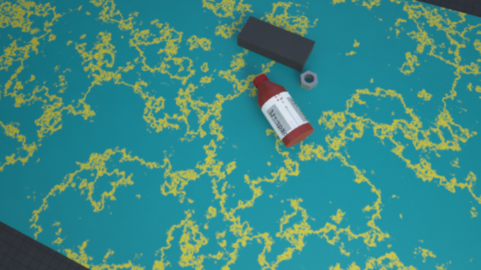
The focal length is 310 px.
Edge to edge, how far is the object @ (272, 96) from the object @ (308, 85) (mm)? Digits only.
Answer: 43
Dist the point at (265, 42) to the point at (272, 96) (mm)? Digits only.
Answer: 138
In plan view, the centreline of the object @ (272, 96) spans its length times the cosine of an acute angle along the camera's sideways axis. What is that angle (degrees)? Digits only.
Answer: 60
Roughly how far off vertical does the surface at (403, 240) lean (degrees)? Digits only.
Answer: 90
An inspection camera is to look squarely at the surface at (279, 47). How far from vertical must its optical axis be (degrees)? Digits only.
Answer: 0
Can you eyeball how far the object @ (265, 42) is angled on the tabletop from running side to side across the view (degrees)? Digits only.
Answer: 28
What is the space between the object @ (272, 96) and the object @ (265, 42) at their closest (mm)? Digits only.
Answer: 54
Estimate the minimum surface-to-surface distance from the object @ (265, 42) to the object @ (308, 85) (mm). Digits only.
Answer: 10
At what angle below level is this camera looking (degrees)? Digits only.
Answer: 72
